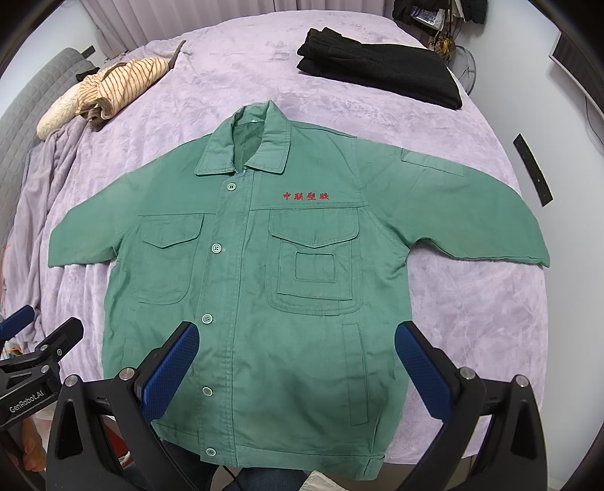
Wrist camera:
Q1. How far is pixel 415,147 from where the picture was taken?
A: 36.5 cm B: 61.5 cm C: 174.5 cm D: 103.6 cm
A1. A: 36.5 cm

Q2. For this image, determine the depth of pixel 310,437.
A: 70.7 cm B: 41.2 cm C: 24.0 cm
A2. C: 24.0 cm

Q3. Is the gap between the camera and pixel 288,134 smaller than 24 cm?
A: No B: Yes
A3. A: No

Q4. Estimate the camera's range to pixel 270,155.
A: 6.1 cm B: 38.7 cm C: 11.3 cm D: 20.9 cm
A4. B: 38.7 cm

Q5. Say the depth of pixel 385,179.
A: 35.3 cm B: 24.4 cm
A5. A: 35.3 cm

